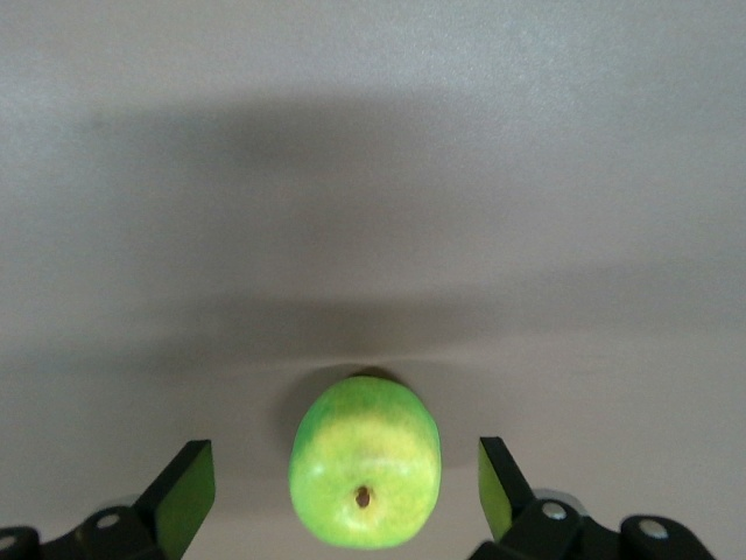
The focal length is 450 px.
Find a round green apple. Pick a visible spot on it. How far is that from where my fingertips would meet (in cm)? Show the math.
Where the fingertips would meet: pixel (346, 446), depth ≈ 16.4 cm
Round green apple: pixel (366, 448), depth ≈ 20.3 cm
Ahead = object depth − fingertip depth = 20.3 − 16.4 = 3.9 cm
Right of the fingertips ≈ 0.7 cm
Down from the fingertips ≈ 1.6 cm
Straight-line distance = √(ahead² + right² + down²) = √(3.9² + 0.7² + 1.6²) = 4.3 cm
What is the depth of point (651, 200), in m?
0.216
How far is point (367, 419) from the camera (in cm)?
21.0
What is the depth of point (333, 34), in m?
0.193
